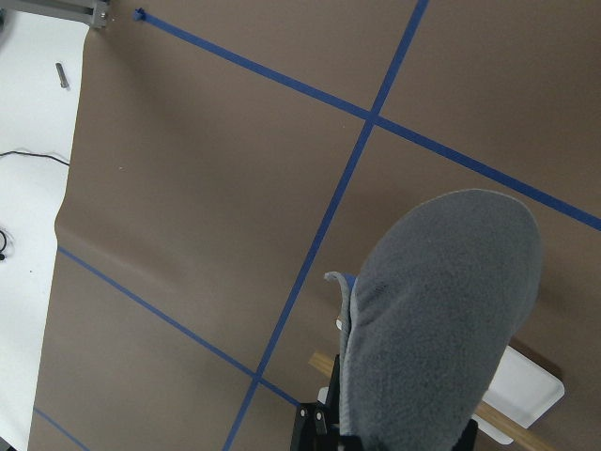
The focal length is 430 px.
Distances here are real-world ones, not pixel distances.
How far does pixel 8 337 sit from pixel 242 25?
96.8 centimetres

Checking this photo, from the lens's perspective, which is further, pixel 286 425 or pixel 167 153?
pixel 286 425

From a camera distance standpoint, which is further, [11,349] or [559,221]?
[11,349]

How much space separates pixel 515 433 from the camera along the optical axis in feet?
1.292

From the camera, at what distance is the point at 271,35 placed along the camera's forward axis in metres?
0.489

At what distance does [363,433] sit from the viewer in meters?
0.160

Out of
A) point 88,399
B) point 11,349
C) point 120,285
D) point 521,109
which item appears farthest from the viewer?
point 11,349

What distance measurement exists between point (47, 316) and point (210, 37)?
59.0cm

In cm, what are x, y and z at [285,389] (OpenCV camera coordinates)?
(-2.2, 23.4, 61.5)

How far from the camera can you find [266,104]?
51.4 cm

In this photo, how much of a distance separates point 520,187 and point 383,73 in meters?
0.180

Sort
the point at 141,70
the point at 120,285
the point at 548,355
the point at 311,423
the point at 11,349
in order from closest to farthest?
the point at 311,423
the point at 548,355
the point at 141,70
the point at 120,285
the point at 11,349

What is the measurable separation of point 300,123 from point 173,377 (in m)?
0.459

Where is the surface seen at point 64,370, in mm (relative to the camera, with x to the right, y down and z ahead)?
(-442, 273, 807)

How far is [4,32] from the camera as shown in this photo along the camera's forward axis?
786 mm

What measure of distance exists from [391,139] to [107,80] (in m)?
0.397

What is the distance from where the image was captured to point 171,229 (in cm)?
62.0

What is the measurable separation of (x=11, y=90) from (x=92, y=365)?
53.6 cm

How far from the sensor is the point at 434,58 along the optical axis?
17.00 inches

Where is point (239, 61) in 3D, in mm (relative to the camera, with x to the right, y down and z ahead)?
(-73, -192, 513)

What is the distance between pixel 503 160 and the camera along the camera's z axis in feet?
1.413

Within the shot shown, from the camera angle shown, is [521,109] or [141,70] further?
[141,70]

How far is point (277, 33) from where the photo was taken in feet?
1.596
